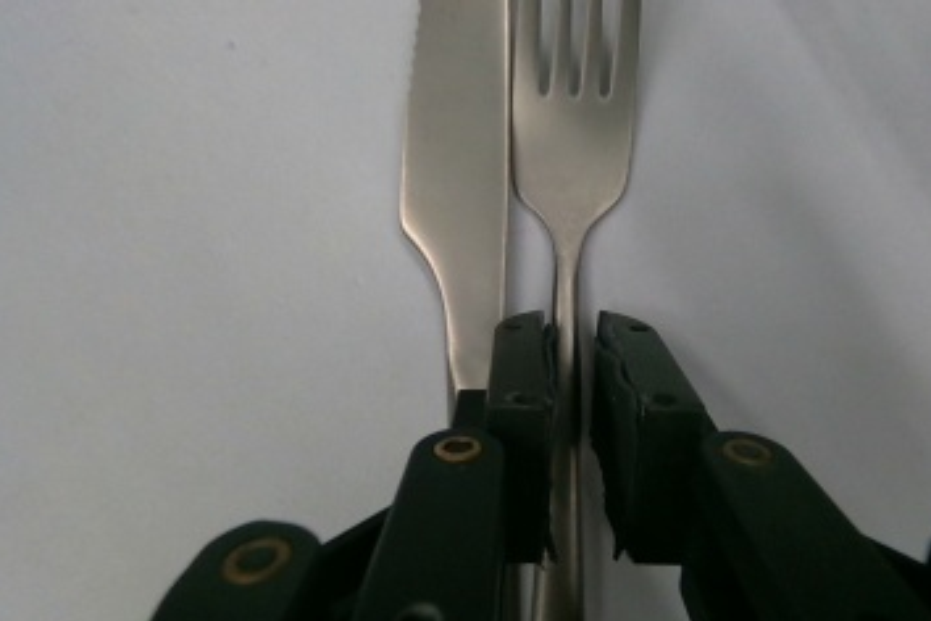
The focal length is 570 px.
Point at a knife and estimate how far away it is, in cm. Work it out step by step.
Pixel: (456, 124)
Opposite edges: (401, 201), (506, 201)
Size in the image = 506 - 401 = 105 px
True size ≈ 2.1 cm
Depth = focal length · true size / size in the image = 570 · 2.1 / 105 = 11.4 cm
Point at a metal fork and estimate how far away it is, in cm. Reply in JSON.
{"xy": [572, 103], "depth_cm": 11.1}
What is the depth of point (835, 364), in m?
0.109
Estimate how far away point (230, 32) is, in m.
0.116
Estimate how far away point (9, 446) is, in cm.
11.4
